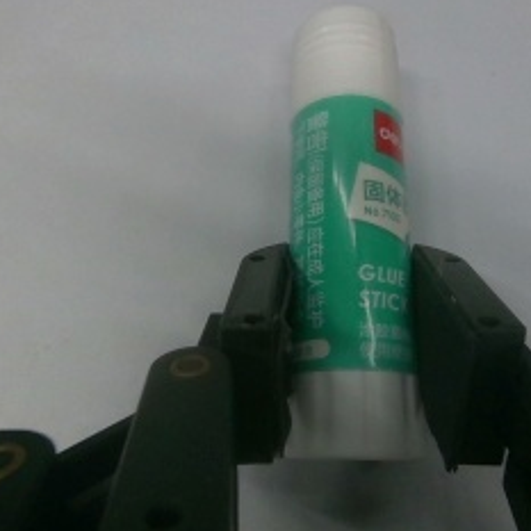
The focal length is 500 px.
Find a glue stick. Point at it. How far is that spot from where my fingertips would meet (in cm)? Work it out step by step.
Where the fingertips would meet: at (339, 290), depth: about 11.2 cm
Glue stick: at (356, 406), depth: about 7.4 cm
Forward = object depth - fingertip depth = 7.4 - 11.2 = -3.8 cm
Right of the fingertips: about 0.0 cm
Down from the fingertips: about 1.5 cm
Distance = sqrt(forward^2 + right^2 + down^2) = sqrt((-3.8)^2 + 0.0^2 + 1.5^2) = 4.1 cm
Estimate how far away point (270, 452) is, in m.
0.072
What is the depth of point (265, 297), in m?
0.072
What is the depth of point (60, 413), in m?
0.104
